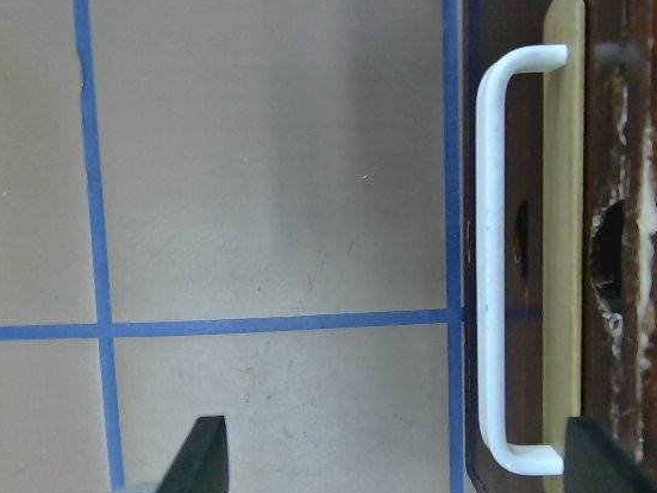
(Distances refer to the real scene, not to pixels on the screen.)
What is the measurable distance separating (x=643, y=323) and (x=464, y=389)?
23.8 cm

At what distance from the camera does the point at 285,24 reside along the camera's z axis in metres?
0.366

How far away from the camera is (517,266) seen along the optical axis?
0.274 m

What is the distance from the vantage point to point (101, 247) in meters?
0.383

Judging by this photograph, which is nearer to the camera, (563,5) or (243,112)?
(563,5)

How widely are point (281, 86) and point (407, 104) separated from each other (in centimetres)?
8.5

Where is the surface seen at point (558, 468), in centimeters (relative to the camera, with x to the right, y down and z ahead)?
(9.3, 9.0, 22.2)

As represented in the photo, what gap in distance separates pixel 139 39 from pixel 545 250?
28.9 centimetres

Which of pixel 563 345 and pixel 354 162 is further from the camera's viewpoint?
pixel 354 162

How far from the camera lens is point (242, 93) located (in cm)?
37.1

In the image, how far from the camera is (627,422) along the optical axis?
17.7 cm

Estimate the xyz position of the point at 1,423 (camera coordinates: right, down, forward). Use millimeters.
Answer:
(-230, 125, 397)

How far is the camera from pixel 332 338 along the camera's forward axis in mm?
390

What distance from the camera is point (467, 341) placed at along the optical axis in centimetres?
38.6

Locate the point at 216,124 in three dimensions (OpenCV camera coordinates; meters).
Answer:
(-0.075, -0.081, 0.373)

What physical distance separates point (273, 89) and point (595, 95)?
228mm

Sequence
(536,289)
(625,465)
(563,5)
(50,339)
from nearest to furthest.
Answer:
(625,465) → (563,5) → (536,289) → (50,339)

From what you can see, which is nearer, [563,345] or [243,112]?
[563,345]

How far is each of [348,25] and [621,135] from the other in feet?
0.770

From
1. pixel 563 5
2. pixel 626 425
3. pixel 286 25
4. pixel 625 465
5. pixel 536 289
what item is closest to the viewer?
pixel 625 465

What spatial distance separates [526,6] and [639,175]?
0.408 ft

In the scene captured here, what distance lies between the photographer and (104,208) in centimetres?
38.0

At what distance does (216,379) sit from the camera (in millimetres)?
393
